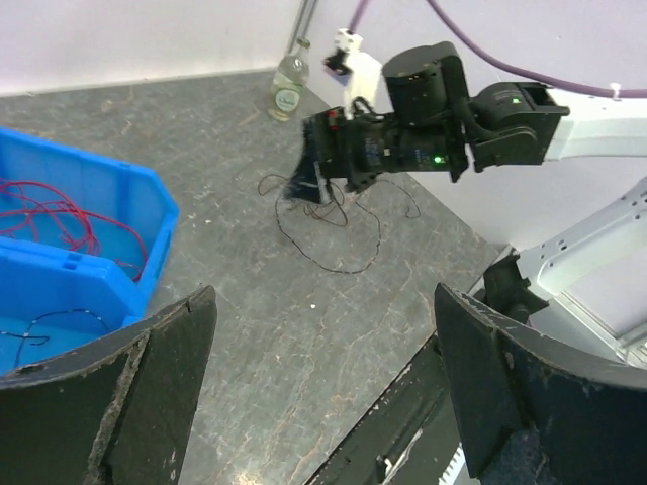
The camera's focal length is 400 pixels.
Which one is deeper in the image, the spot at 246,347 or the spot at 239,25? Reply in plain English.
Answer:
Looks like the spot at 239,25.
Between the spot at 239,25 and the spot at 314,180, how far is it (cm)? Reply in plain English.
Answer:
62.1 cm
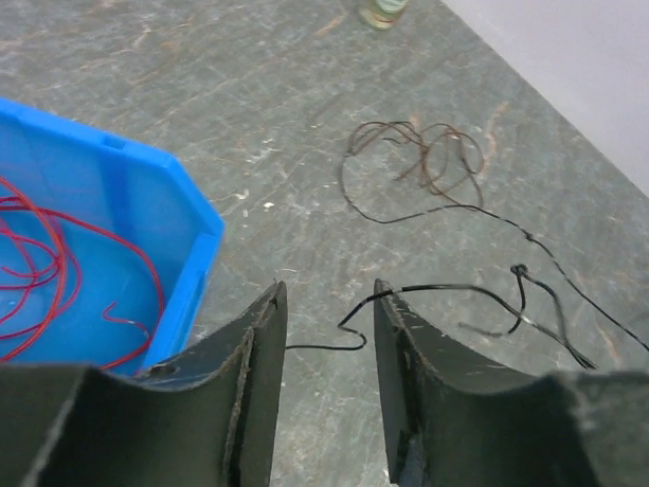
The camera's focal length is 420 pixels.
Which one is deeper in the image, the spot at 216,55 or the spot at 60,100? Reply in plain English.
Answer:
Looks like the spot at 216,55.
Between the spot at 11,38 and the spot at 216,55, how far is it (cm)? Reply in plain English.
Answer:
18.1 cm
